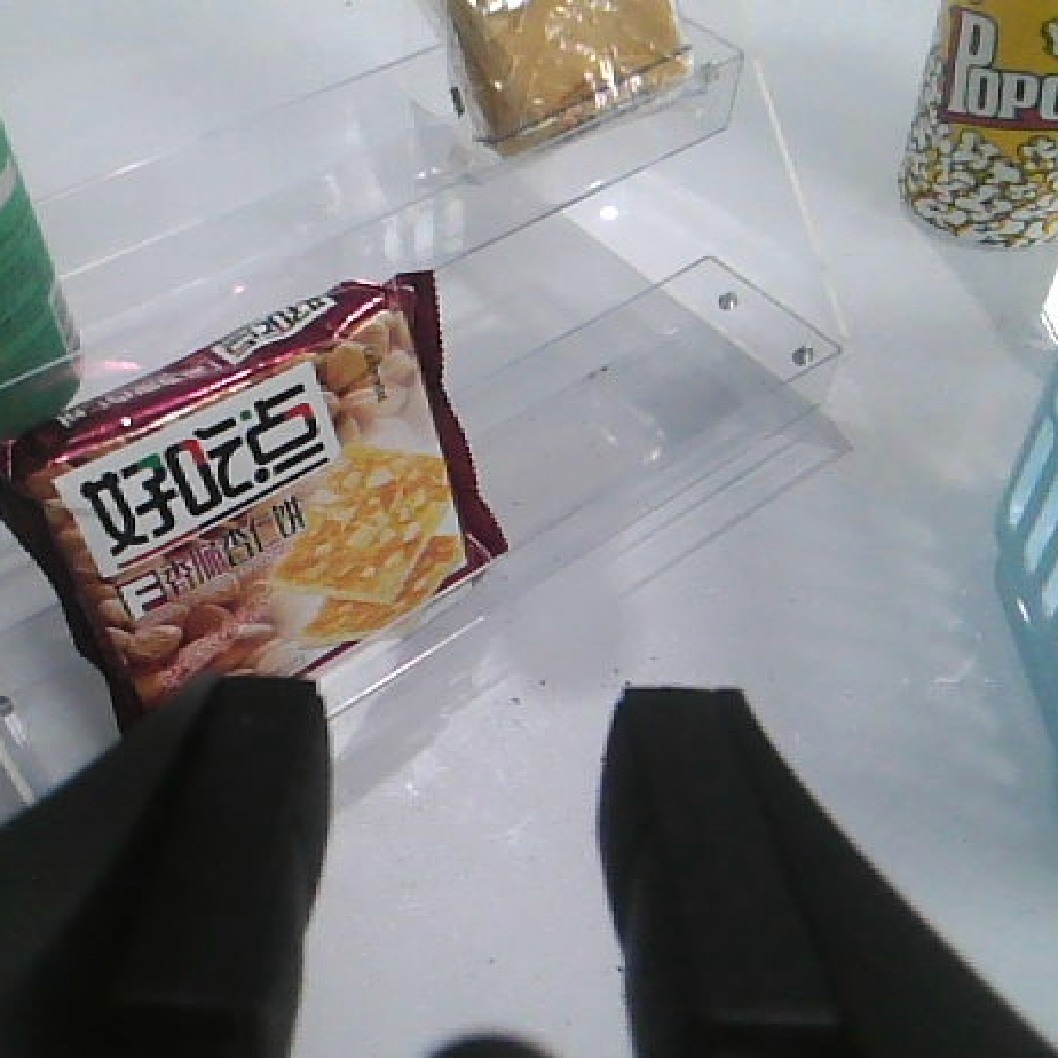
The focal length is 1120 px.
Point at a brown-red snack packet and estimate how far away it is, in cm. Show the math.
Pixel: (246, 509)
Opposite edges: (59, 601), (453, 415)
Apparent span = √((453 - 59)² + (601 - 415)²) = 436 px
Actual span ≈ 13.6 cm
Depth = focal length × actual span / apparent span = 1120 × 13.6 / 436 = 34.9 cm
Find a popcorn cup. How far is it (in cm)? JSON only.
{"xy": [1008, 67], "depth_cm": 48.5}
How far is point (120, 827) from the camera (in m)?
0.085
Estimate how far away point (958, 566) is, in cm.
43.3
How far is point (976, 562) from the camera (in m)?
0.434
